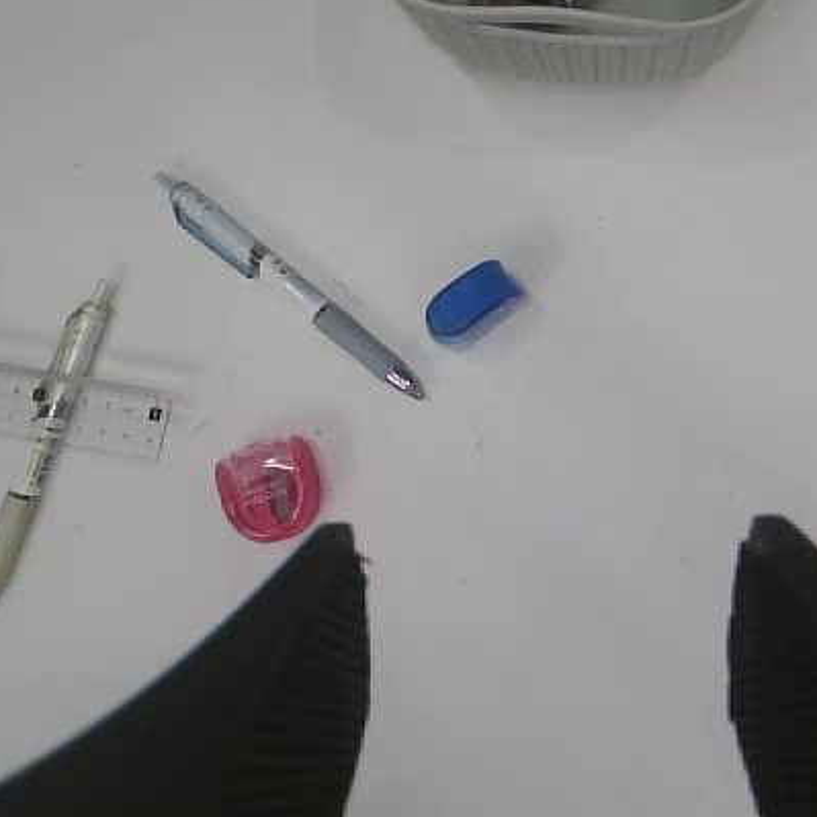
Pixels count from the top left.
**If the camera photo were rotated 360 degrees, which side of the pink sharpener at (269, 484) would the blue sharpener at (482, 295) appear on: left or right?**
Right.

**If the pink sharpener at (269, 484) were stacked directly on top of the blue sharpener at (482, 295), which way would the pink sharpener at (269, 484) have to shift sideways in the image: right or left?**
Right.

